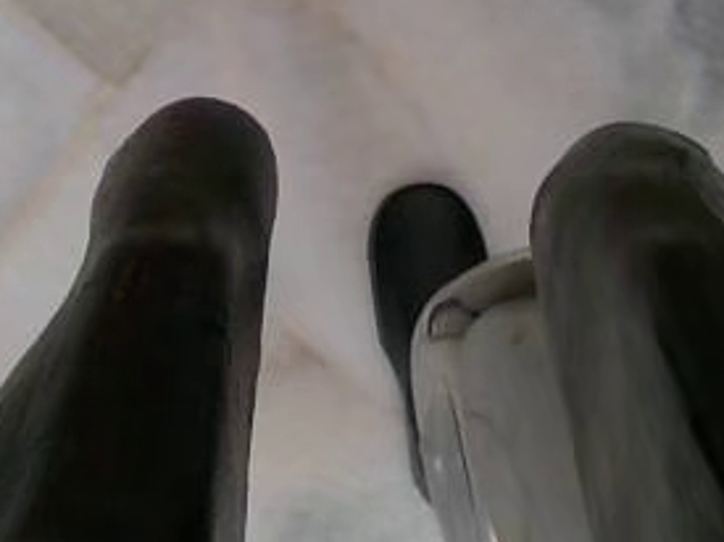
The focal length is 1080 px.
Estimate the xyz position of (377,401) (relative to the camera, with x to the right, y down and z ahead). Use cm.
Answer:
(0.8, 7.4, 64.7)

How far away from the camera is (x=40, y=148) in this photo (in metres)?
0.63

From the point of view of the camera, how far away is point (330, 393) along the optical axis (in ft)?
2.12

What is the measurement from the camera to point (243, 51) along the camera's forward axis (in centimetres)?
62.6

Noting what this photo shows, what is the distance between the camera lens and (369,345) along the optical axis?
2.113 ft

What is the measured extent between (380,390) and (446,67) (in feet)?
0.64

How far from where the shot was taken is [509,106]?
63.4cm

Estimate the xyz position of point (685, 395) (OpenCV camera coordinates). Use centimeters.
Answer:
(2.0, 0.7, 6.8)

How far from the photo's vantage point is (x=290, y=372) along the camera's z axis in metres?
0.64

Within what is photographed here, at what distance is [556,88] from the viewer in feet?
2.08

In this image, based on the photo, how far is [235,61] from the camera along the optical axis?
62.7cm

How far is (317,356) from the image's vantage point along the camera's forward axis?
0.64m

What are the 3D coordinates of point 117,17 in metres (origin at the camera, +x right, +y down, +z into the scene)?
(-0.147, -0.152, 0.622)
